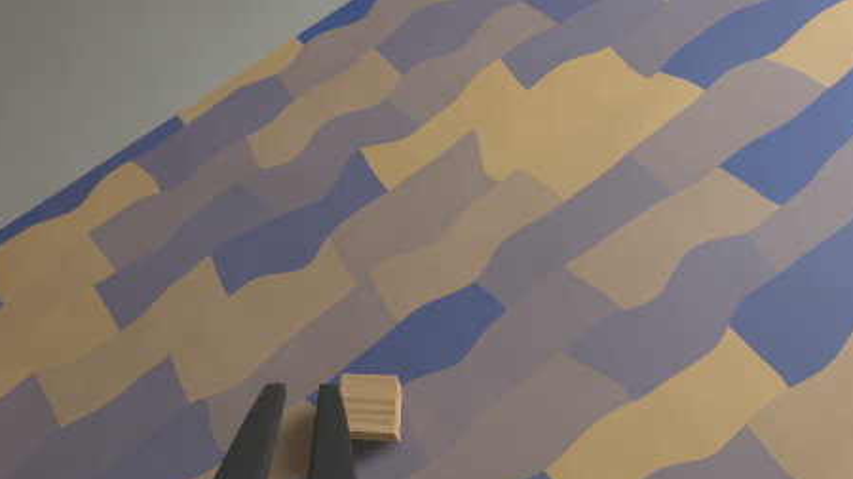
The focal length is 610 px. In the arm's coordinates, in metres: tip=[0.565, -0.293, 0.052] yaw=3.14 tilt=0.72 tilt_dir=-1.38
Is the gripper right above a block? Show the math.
Block: at (373, 405)
Going straight down, the gripper lands at: (368, 449)
Gap right in the image ≈ 0.005 m
Gap up in the image ≈ 0.014 m
Image right, in the arm's axes = (cos(yaw), sin(yaw)) = (cos(3.14), sin(3.14)) = (-1.000, 0.002)
Image up, in the arm's axes = (-sin(yaw), cos(yaw)) = (-0.002, -1.000)
Move = gap right × image right + gap up × image up = 0.005 × (-1.000, 0.002) + 0.014 × (-0.002, -1.000) = (-0.005, -0.014) m
New position = tip + move = (0.565, -0.293) + (-0.005, -0.014) = (0.560, -0.307) m
Distance to move = √((-0.005)² + (-0.014)²) = 0.015 m
Lined up (within 0.02 m)? 0.015 < 0.02, so yes
